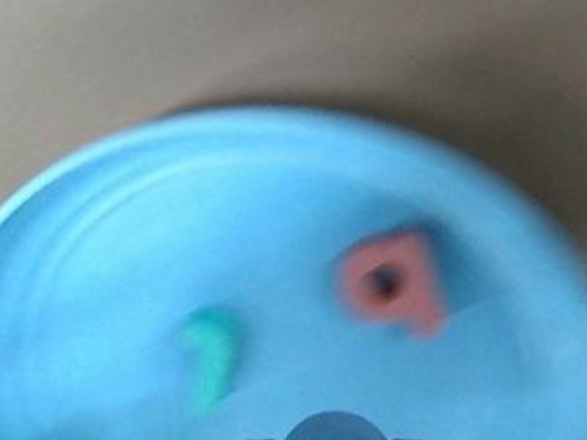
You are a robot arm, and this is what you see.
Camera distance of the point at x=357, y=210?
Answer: Roughly 202 millimeters.
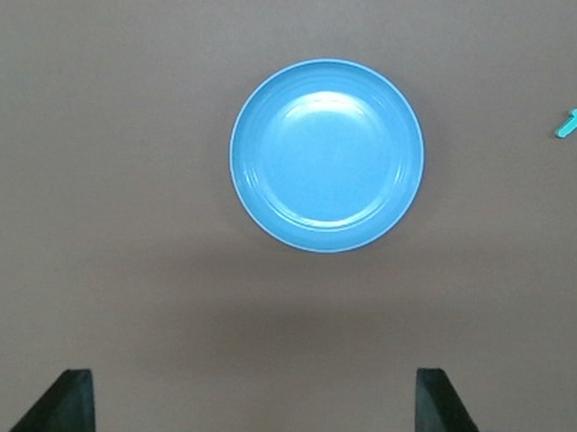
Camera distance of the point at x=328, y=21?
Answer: Roughly 553 millimeters.
